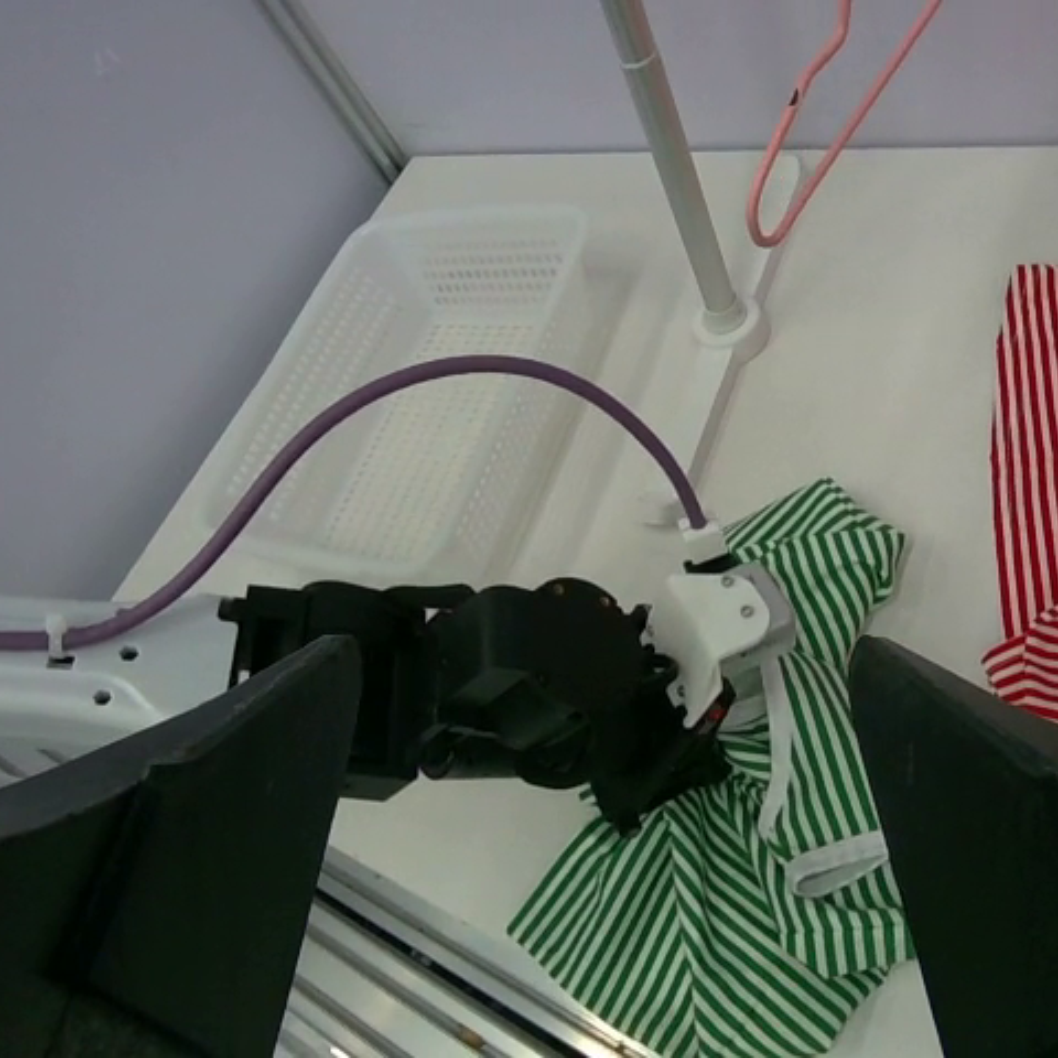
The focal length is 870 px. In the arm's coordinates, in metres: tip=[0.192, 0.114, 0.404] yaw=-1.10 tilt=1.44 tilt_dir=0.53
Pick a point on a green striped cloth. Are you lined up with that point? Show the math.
Green striped cloth: pixel (728, 931)
Where the gripper would land if lowered vertically: (882, 935)
Offset right in the image ~ -0.080 m
Offset up in the image ~ 0.005 m
Image right, in the arm's axes = (cos(yaw), sin(yaw)) = (cos(-1.10), sin(-1.10)) = (0.454, -0.891)
Image up, in the arm's axes = (-sin(yaw), cos(yaw)) = (0.891, 0.454)
Move = offset right * image right + offset up * image up = -0.080 * (0.454, -0.891) + 0.005 * (0.891, 0.454) = (-0.032, 0.074) m
Goal = tip + move = (0.192, 0.114) + (-0.032, 0.074) = (0.160, 0.188) m
Length of the move = sqrt((-0.032)**2 + 0.074**2) = 0.081 m
Lined up (within 0.02 m)? 0.081 >= 0.02, so no
